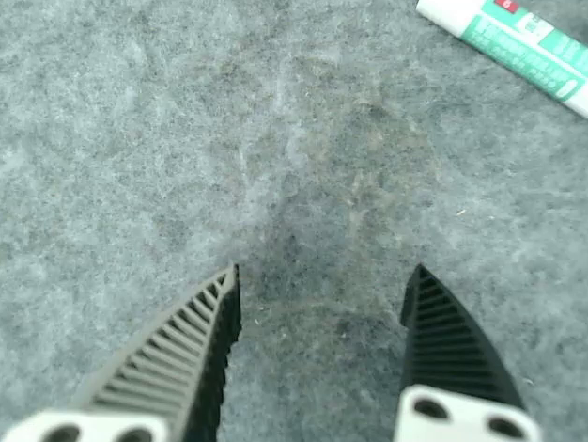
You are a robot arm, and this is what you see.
Q1. I'd like to know the distance between point column 77, row 291 and the glue stick at column 518, row 47.
A1. 7 inches

Q2. I'd like to know the distance between point column 365, row 111 and point column 366, row 367.
A2. 3 inches

Q3. How far away does point column 305, row 229 sit from the point where this was shot?
A3. 6 inches

Q4. Estimate, in the real 3D scene, the distance from point column 166, row 104 to point column 305, row 229.
A4. 3 inches

Q5. How far is the glue stick at column 518, row 47 from me, looking through this camera?
A5. 6 inches

Q6. Is distance camera to point column 365, row 111 smaller than 12 inches?
A6. yep

